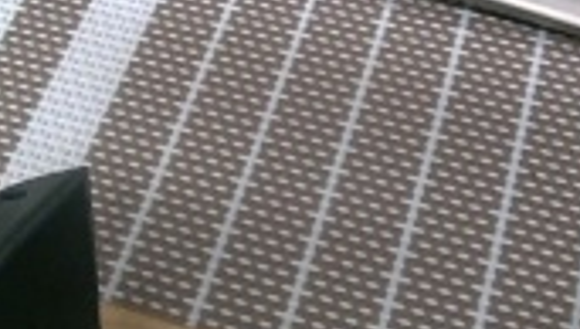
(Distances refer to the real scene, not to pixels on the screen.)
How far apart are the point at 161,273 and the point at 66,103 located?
3.3 centimetres

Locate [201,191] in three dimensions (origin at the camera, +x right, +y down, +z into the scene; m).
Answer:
(-0.013, 0.004, 0.109)

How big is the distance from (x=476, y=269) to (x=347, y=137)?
0.027 metres

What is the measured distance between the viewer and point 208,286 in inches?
4.05

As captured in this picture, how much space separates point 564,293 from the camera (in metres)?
0.099

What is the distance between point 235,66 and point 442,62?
0.033 meters

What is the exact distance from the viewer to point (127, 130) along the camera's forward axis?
0.373 ft

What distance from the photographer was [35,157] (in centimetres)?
11.3

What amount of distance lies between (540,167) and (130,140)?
6.1 centimetres

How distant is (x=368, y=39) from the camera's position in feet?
0.388

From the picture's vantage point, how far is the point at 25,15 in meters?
0.124

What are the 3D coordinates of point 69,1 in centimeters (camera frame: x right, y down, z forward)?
(-3.7, -2.7, 12.5)

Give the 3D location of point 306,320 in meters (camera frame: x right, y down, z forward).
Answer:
(0.002, 0.021, 0.100)

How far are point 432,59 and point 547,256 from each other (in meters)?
0.035

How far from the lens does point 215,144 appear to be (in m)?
0.112

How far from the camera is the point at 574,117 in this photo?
0.110 meters

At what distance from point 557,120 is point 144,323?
6.7 centimetres

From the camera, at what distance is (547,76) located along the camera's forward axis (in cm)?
11.3
